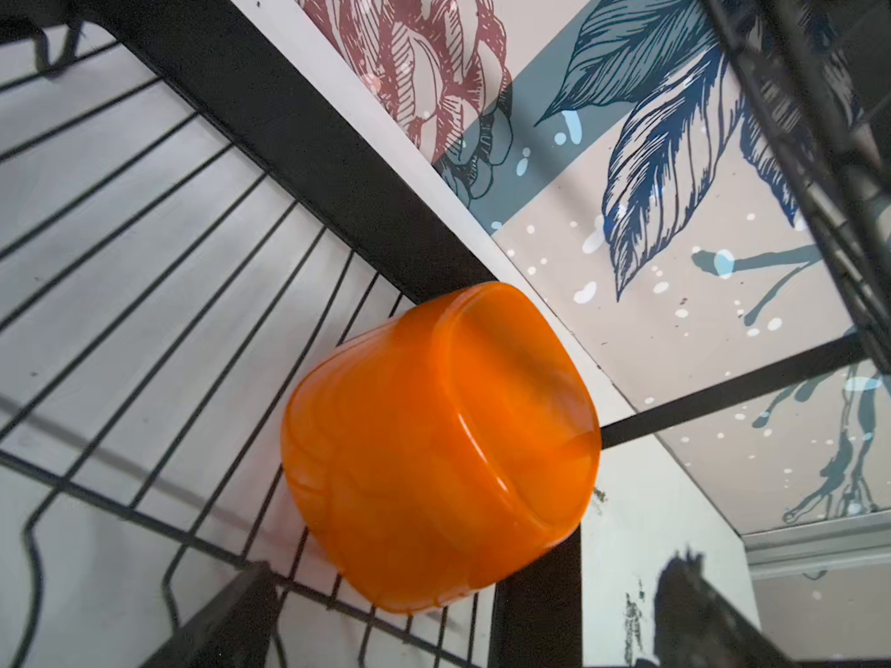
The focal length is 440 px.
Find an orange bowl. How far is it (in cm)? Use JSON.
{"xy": [429, 447], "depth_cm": 12.9}
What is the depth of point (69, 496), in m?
0.12
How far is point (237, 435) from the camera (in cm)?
15.5
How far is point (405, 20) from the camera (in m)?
0.37
